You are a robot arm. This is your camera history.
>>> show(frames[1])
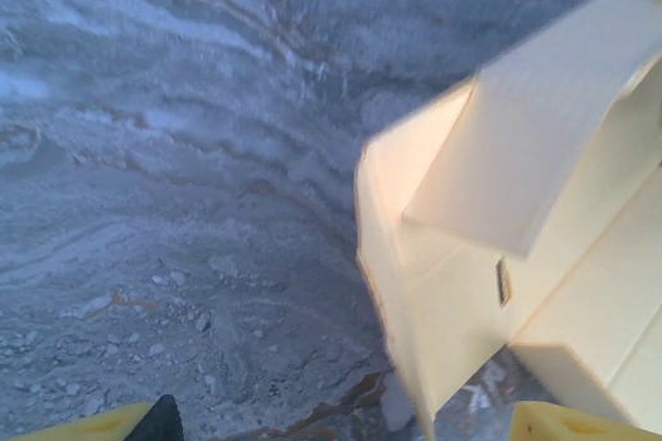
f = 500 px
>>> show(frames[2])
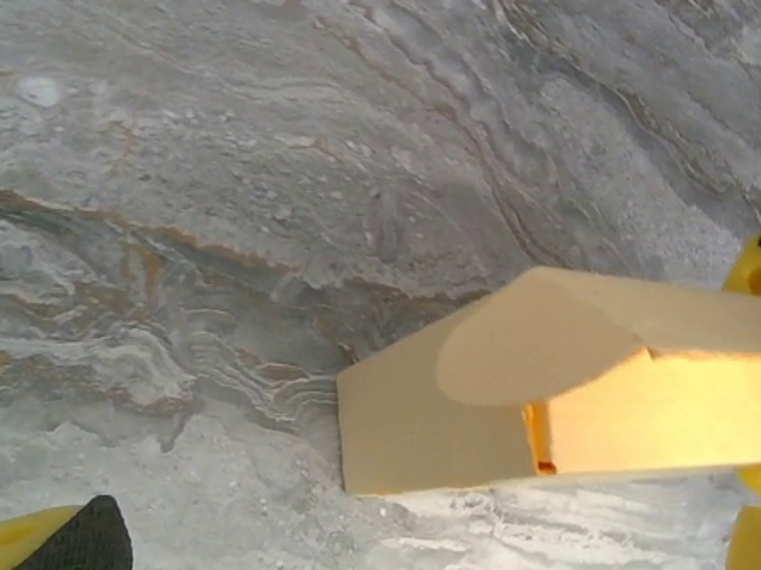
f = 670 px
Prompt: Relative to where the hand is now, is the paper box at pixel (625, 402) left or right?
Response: right

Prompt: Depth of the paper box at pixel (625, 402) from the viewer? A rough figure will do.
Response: 6 inches

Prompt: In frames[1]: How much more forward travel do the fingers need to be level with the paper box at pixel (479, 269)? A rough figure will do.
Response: 3 inches

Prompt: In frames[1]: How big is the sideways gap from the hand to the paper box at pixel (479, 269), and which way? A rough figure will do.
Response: right: 2 inches

